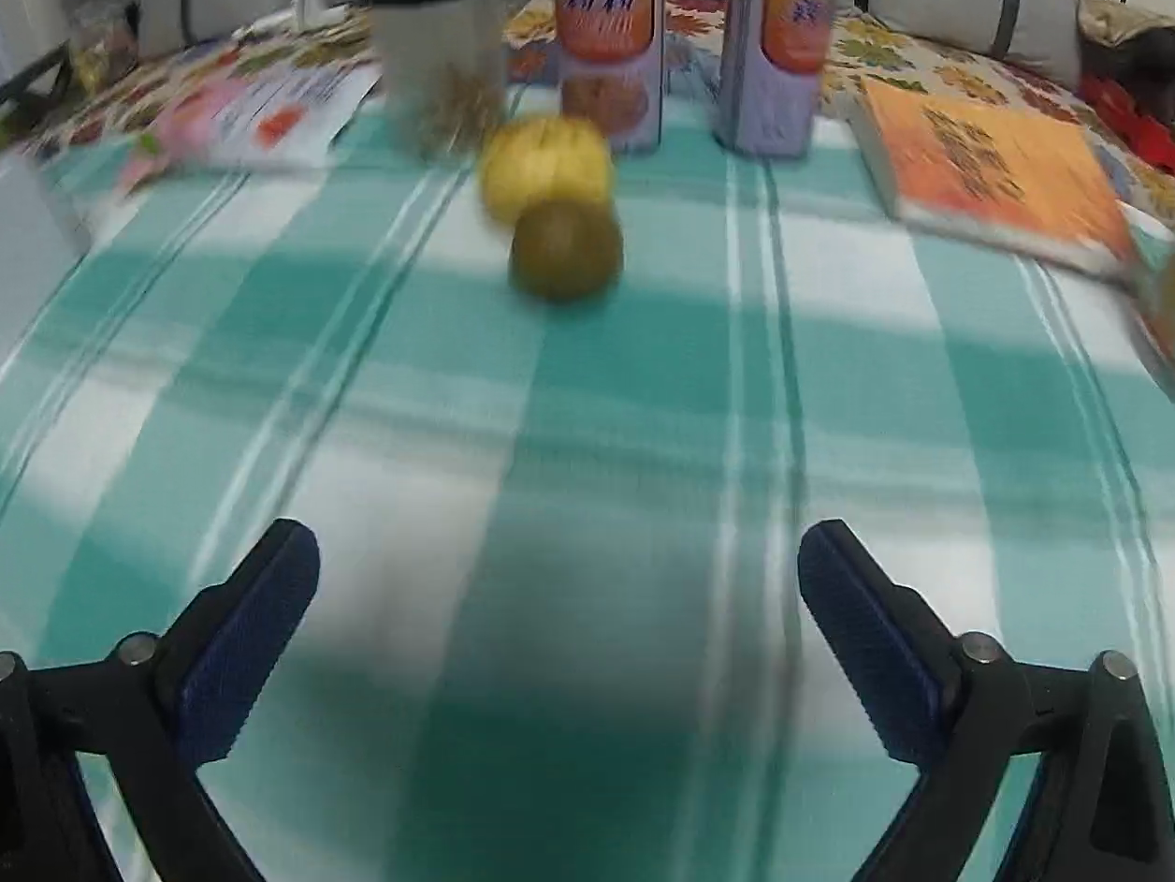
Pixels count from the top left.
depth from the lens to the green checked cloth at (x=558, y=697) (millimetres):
139
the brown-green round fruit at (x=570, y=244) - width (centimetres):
4
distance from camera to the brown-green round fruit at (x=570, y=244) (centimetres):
22
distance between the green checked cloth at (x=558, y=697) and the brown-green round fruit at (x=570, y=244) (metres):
0.16
